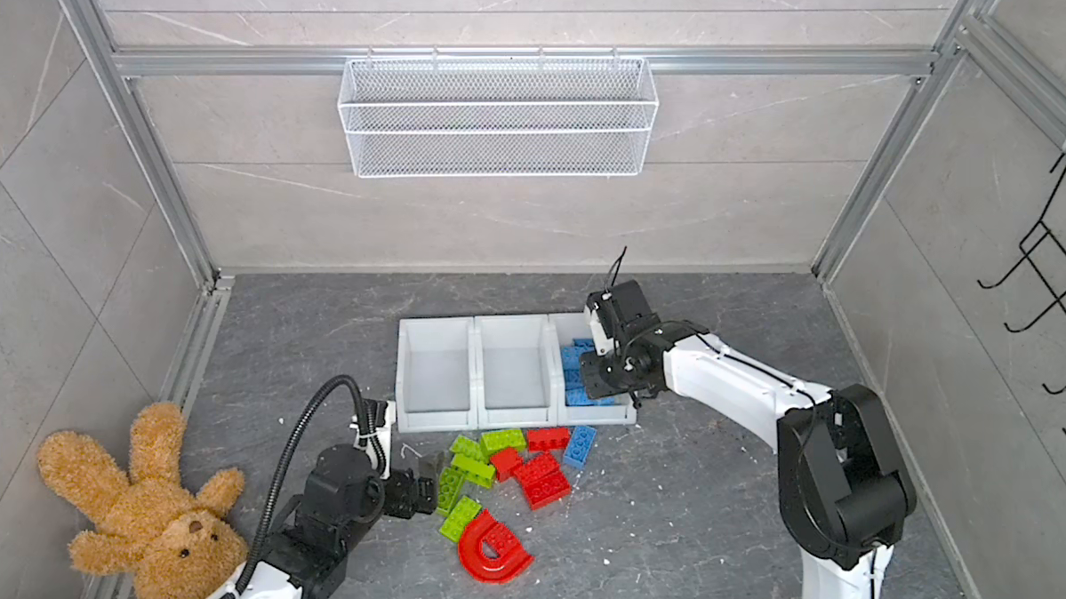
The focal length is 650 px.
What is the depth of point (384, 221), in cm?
118.5
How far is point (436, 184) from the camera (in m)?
1.120
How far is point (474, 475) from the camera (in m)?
0.945
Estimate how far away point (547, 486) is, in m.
0.936
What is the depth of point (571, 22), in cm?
91.1
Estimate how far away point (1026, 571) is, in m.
0.824
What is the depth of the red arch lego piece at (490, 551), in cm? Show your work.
Endpoints: (464, 525), (516, 577)
Physical size ~ 9.7 cm
Size in the image = sqrt((516 - 464)**2 + (577 - 525)**2) = 74 px
Distance from the camera = focal length * physical size / size in the image = 650 * 9.7 / 74 = 85.2 cm
